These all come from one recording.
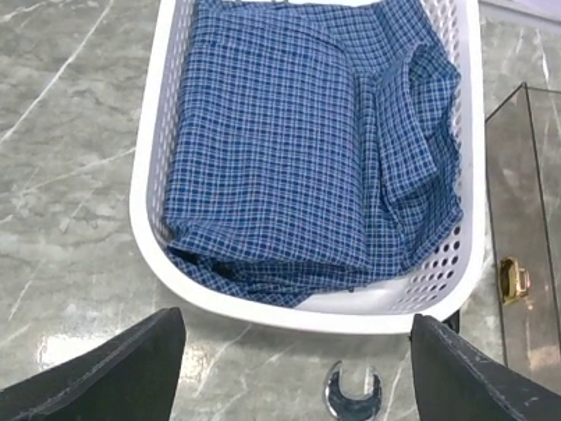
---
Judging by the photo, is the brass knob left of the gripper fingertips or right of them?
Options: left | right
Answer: right
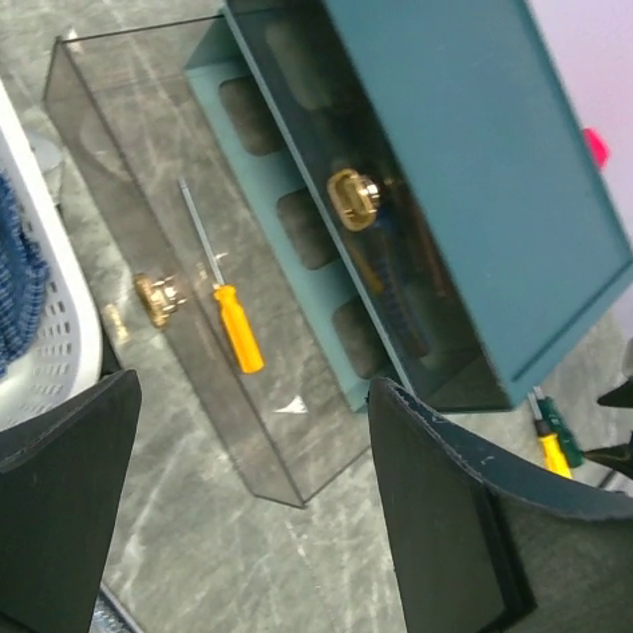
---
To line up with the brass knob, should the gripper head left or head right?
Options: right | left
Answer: left
